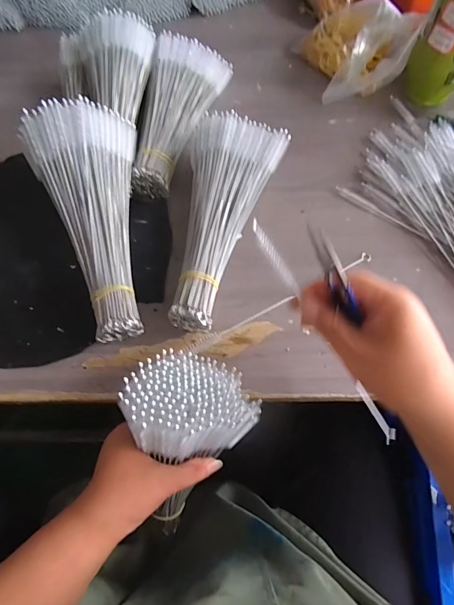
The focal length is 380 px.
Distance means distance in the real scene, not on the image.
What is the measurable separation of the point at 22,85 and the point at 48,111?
27.6 cm

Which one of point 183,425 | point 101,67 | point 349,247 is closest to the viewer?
point 183,425

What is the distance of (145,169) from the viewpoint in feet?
1.44

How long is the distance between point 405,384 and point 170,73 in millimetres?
495

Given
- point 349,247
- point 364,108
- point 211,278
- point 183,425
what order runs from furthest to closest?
point 364,108 > point 349,247 > point 211,278 > point 183,425

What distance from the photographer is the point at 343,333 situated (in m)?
0.26

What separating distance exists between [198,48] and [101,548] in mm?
604

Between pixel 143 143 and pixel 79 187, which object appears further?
pixel 143 143

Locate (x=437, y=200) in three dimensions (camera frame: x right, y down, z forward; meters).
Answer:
(0.241, -0.116, 0.431)

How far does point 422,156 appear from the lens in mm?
455

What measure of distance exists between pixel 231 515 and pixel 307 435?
13.9 centimetres

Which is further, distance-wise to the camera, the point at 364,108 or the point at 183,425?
the point at 364,108

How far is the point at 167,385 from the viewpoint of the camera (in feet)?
0.99

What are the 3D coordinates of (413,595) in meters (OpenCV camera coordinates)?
(0.198, 0.311, 0.400)

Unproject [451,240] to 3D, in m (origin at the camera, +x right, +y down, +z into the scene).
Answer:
(0.245, -0.068, 0.411)

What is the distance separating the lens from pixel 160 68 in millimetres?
514

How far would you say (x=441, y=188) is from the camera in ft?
1.43

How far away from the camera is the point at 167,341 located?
386 millimetres

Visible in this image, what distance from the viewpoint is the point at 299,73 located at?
1.879 feet

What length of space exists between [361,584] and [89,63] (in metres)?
0.67

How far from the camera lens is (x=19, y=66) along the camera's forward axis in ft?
2.01

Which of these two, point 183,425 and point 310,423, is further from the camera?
point 310,423

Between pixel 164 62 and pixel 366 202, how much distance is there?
334mm
